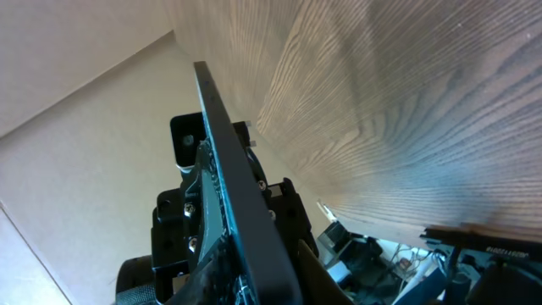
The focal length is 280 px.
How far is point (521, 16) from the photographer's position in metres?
0.174

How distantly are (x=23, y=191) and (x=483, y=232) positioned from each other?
1.021 m

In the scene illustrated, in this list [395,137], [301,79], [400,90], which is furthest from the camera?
[301,79]

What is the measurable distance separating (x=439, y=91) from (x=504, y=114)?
0.054 meters

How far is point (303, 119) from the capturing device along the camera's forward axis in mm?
528

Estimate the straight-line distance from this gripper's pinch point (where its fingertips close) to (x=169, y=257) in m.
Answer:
0.094

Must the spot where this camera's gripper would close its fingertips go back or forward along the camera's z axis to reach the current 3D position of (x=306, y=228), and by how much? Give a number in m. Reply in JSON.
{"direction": "forward", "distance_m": 0.081}

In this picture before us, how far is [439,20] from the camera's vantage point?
0.212m

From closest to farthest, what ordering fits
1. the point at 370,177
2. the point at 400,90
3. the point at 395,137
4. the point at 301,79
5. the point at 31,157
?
the point at 400,90 → the point at 395,137 → the point at 301,79 → the point at 370,177 → the point at 31,157

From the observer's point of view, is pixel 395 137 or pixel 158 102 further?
pixel 158 102

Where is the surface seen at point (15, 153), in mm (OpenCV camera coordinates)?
(-701, 7, 755)

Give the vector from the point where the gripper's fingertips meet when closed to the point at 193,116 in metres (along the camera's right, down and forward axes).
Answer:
(-0.057, -0.061, 0.116)

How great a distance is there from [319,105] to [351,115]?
6.6cm

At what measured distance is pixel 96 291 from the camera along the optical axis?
2.366 feet

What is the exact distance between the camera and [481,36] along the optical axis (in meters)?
0.198

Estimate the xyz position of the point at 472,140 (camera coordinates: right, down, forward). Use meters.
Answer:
(0.197, -0.011, 0.263)

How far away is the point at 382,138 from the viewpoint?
14.78 inches

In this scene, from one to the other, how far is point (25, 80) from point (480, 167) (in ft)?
2.817

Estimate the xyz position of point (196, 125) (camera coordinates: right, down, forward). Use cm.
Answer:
(-5.5, -1.9, 21.0)

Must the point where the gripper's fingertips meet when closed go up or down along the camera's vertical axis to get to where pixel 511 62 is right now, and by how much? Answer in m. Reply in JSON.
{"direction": "up", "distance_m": 0.098}

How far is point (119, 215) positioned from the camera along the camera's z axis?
2.527 ft

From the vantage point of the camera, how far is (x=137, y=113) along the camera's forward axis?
83.3cm

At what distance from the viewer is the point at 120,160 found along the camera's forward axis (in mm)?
799

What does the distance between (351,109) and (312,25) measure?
125 mm

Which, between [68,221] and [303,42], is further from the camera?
[68,221]

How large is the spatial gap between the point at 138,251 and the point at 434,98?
793 mm

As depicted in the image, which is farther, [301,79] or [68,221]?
[68,221]
